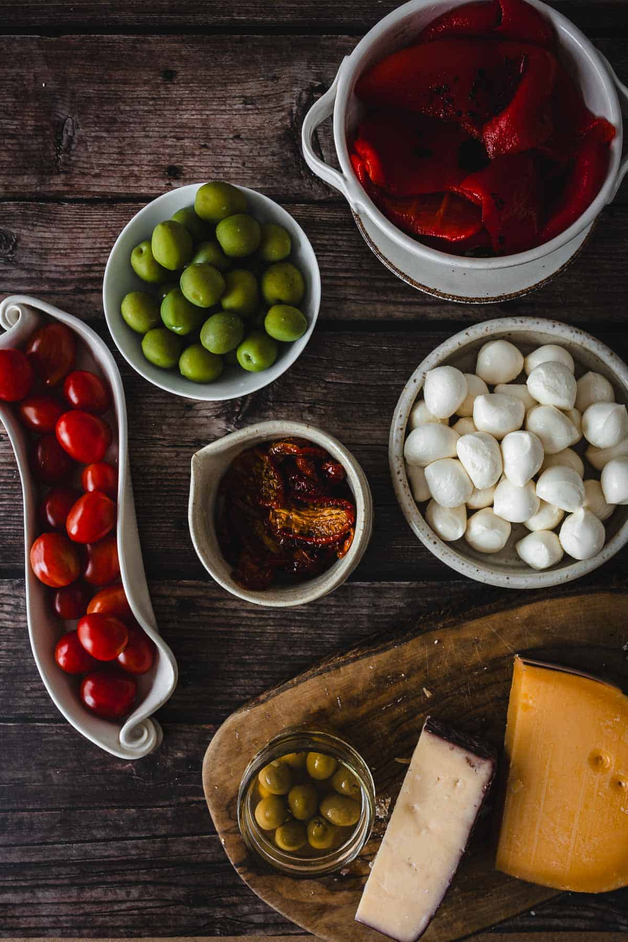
[request] Grasp planning: width of the small ceramic pitcher bowl at (208,495)? Measure in cm. Return JSON.
[reply] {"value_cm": 9.9}
[request] Grasp planning: width of the glass jar? Measure in cm. Return JSON.
[reply] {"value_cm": 7.4}
[request] Grasp planning: width of the bowl of green olives at (212,290)? Measure in cm. Return JSON.
[reply] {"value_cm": 11.9}
[request] Grasp planning: width of the sun-dried tomato at (314,521)? Measure in cm. Return JSON.
[reply] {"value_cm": 2.6}
[request] Grasp planning: width of the white ceramic bowl at (131,282)? Measure in cm. Return JSON.
[reply] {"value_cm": 12.0}
[request] how far between the small ceramic pitcher bowl at (208,495) and the bowl of green olives at (212,290)
Measure in cm. Return JSON.
[reply] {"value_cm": 11.2}
[request] Next: overall length of the sun-dried tomato at (314,521). Measure in cm. Return JSON.
[reply] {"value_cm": 4.6}
[request] Calculate the distance from the white ceramic bowl at (131,282) to the glass jar at (305,745). Measure in cm. Return JSON.
[reply] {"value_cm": 27.5}
